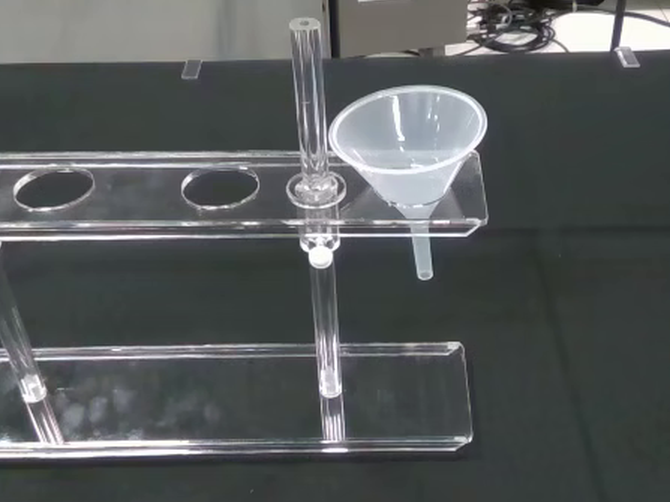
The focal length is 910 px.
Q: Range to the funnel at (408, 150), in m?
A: 0.552m.
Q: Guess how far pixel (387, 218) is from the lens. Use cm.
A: 51.8cm.
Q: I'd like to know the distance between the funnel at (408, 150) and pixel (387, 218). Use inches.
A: 2.2in.
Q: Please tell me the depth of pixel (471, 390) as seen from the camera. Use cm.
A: 65.9cm.
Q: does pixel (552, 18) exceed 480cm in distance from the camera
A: No.
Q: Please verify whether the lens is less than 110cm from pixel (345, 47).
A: No.
